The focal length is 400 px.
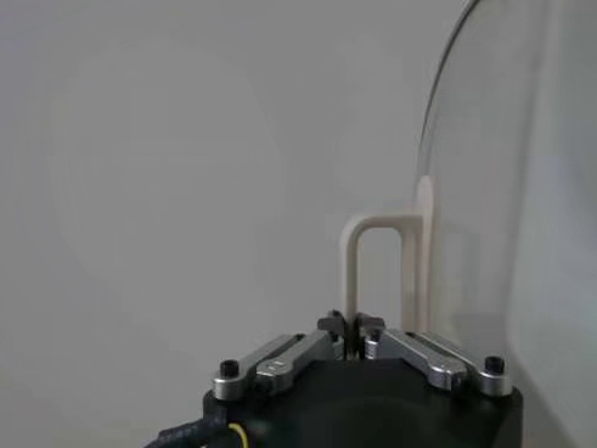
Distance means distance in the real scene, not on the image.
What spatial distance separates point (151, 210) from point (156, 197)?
2.0cm

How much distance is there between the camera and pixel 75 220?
1.966 ft

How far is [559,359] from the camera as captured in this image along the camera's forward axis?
14.49 inches

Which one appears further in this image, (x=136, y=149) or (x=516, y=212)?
(x=136, y=149)

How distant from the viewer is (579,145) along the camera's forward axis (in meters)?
0.347

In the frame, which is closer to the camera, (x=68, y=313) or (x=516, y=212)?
(x=516, y=212)

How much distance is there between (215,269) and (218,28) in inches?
12.50

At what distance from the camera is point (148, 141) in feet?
1.812

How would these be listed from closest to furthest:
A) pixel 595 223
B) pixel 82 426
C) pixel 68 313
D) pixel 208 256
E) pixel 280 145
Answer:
pixel 595 223 < pixel 280 145 < pixel 208 256 < pixel 68 313 < pixel 82 426

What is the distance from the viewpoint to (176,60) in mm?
518

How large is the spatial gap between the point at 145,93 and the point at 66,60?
0.110 metres

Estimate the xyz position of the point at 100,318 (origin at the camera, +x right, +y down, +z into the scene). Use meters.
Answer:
(-0.304, 0.145, 0.636)

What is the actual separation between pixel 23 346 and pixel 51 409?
0.120 meters

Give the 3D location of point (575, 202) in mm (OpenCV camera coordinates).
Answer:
(258, -20, 351)

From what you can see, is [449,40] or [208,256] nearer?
[449,40]

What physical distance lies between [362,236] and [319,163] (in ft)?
0.373

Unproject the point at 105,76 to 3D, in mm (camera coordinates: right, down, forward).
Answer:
(-250, -192, 537)

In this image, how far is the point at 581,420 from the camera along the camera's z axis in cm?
32.7

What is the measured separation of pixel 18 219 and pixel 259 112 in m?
0.396

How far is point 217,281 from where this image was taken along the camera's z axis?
590mm

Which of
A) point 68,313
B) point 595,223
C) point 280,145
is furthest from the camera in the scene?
point 68,313

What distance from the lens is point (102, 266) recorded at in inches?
24.09

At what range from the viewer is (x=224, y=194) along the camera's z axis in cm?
55.4
